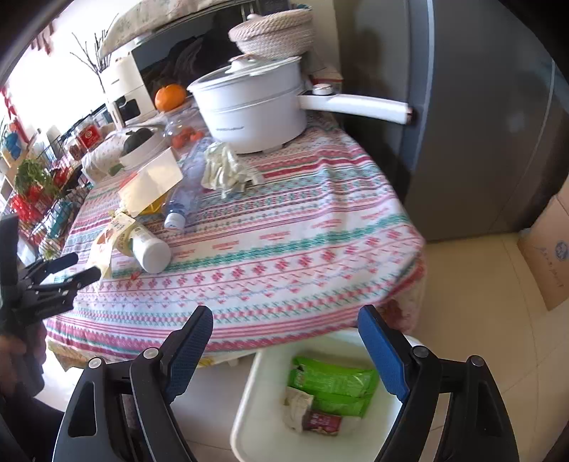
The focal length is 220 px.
Operator: Who is nearer to the camera, the small red packet located at <324, 423> or the white trash bin located at <249, 409>? Use a full sentence.
Robot: In the comparison between the small red packet located at <324, 423> and the white trash bin located at <249, 409>, the closer to the camera is the white trash bin.
Operator: Which one's further back, pixel <196, 144> or pixel <354, 185>? Use a full sentence.
Robot: Of pixel <196, 144> and pixel <354, 185>, the camera is farther from pixel <196, 144>.
Operator: If I'm looking through this camera, how far away is the long handle located at <361, 106>? Use a full sentence.
Robot: From where the picture was taken, the long handle located at <361, 106> is about 29.9cm away.
Operator: Is the distance from the camera to pixel <106, 208> smaller than the distance from the camera to pixel <145, 246>? Answer yes or no.
Robot: no
Operator: Pick the nearer of pixel <313, 257> and pixel <194, 227>. Use a full sentence.
Robot: Looking at pixel <313, 257> and pixel <194, 227>, the camera sits closer to pixel <313, 257>.
Operator: Tell me the distance from the viewpoint to pixel <279, 290>. Tell me briefly.
Robot: Pixel <279, 290> is at a depth of 24.5cm.
